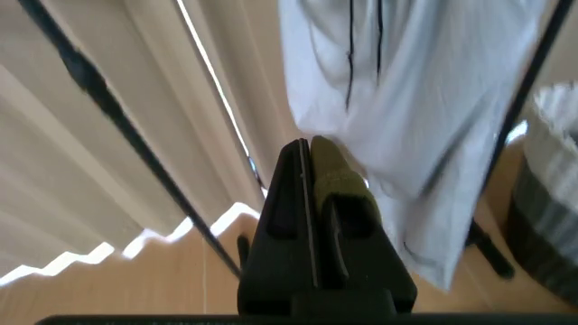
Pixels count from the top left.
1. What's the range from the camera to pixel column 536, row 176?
65.0 centimetres
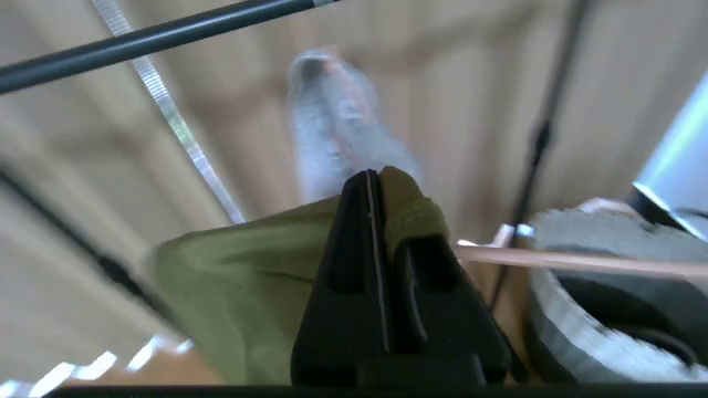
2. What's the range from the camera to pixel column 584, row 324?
72.0 centimetres
